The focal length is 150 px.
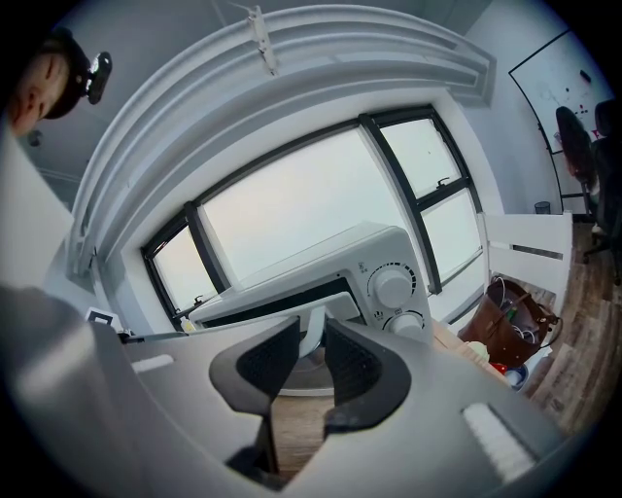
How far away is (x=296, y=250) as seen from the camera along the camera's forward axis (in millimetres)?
1107

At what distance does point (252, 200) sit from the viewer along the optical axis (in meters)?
1.093

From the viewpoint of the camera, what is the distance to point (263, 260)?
1126mm

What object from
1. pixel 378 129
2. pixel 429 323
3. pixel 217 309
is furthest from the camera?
pixel 378 129

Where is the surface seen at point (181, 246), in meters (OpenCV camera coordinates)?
(-1.266, 0.007, 1.129)

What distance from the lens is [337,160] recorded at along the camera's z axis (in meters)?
1.052

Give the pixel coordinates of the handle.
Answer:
(309, 335)

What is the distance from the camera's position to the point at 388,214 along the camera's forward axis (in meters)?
1.081

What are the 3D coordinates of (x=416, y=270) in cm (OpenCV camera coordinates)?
(11.0, 2.6, 13.4)

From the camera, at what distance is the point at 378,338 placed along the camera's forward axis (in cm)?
6.9

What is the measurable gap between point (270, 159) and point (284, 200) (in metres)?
0.360

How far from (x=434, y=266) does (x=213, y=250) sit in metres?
1.914

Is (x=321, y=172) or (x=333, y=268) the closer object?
(x=333, y=268)

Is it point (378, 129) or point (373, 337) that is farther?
point (378, 129)

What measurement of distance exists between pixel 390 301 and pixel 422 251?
49.93 inches

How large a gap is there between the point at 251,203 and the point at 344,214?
2.429ft

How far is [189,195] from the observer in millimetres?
960

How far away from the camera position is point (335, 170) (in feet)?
3.476
